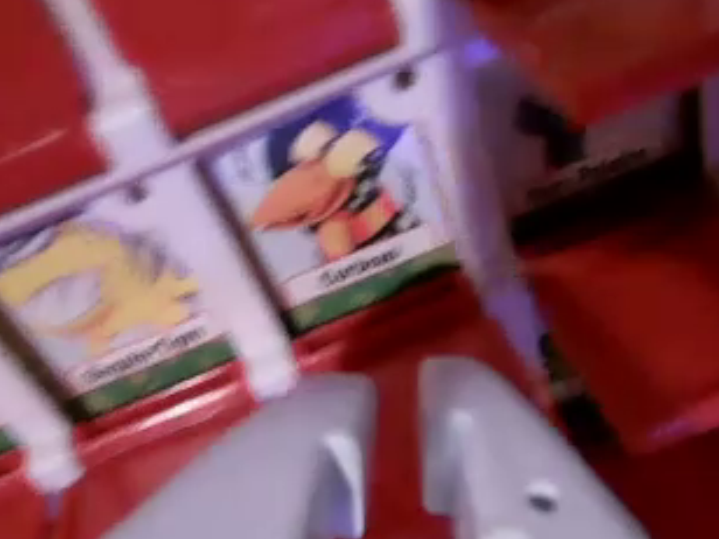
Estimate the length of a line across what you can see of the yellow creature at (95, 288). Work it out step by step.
Real size ≈ 2.0 cm
Opposite edges: (26, 254), (173, 328)
Size in the image = √((173 - 26)² + (328 - 254)²) = 165 px
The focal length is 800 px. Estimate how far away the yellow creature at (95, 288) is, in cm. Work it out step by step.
Distance from the camera = focal length × real size / size in the image = 800 × 2.0 / 165 = 9.7 cm
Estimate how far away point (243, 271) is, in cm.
9.8
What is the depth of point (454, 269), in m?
0.11
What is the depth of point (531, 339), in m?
0.11
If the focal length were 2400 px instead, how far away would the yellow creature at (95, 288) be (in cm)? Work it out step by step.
Distance from the camera = focal length × real size / size in the image = 2400 × 2.0 / 165 = 29.1 cm
